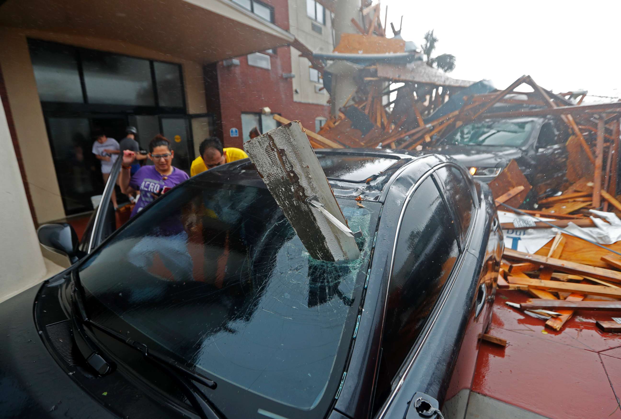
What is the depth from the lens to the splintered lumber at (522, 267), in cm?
358.2
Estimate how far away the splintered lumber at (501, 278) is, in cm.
332.2
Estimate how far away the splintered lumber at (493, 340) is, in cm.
237.9
